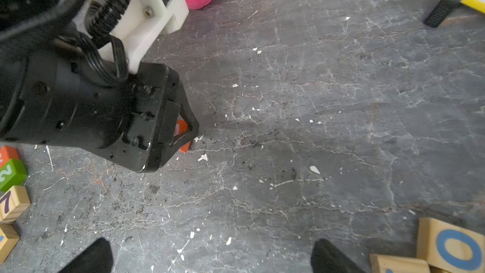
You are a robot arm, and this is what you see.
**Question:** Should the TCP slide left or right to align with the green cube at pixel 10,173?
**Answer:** Left

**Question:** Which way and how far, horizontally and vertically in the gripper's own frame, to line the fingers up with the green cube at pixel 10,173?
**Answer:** Left 0.272 meters, then down 0.083 meters

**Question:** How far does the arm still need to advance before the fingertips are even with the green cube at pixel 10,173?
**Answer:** Approx. 0.155 meters

